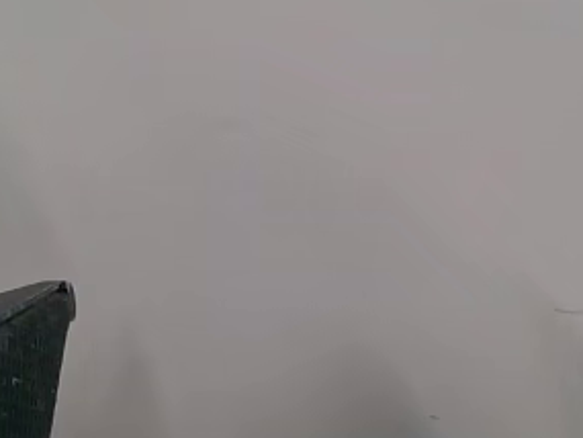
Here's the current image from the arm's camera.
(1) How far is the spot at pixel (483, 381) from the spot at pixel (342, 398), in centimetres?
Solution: roughly 2.5cm
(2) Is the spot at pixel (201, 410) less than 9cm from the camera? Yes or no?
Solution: no
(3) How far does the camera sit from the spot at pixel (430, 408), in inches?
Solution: It's about 5.2in away.
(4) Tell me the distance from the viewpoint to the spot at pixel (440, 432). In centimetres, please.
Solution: I'd say 12.8cm.
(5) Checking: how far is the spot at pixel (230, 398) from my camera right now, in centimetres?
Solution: I'd estimate 12.8cm.
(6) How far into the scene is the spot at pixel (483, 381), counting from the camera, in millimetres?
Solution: Around 137mm.
